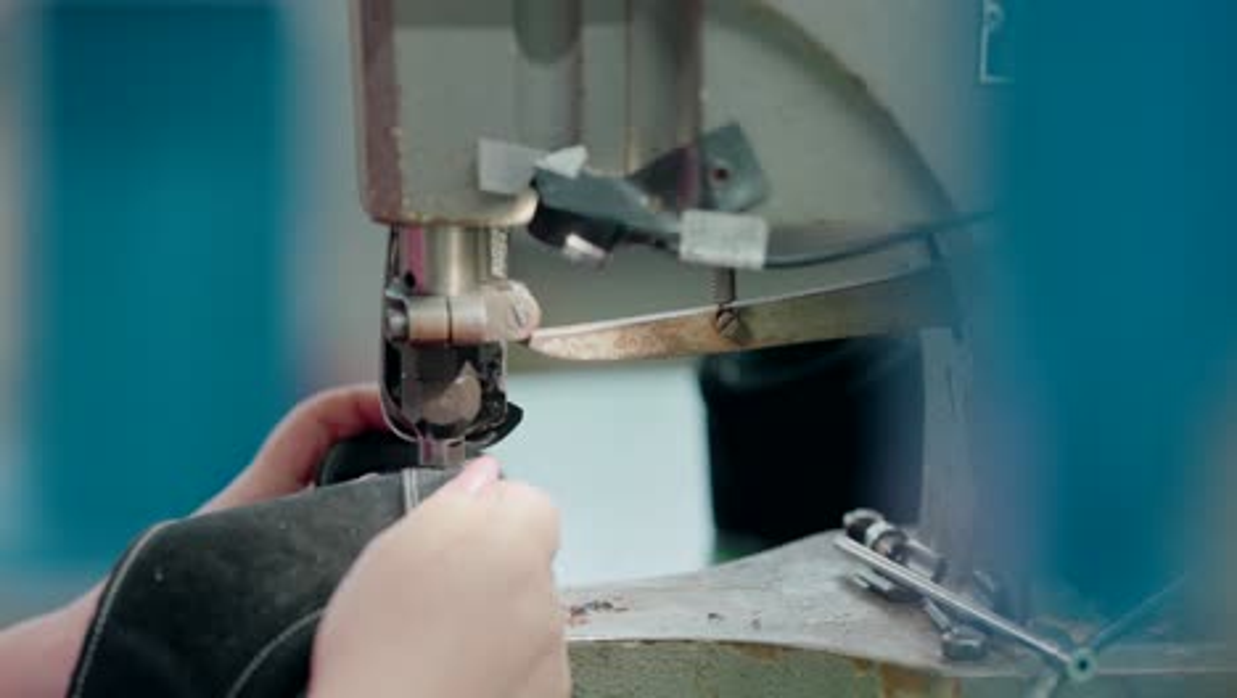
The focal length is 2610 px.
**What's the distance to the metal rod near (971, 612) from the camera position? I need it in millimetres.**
903mm.

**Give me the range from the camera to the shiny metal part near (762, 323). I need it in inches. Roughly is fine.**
37in.

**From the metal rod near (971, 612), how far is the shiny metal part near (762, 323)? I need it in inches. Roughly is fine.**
5in.

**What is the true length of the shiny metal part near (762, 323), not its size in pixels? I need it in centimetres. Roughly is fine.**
15cm.

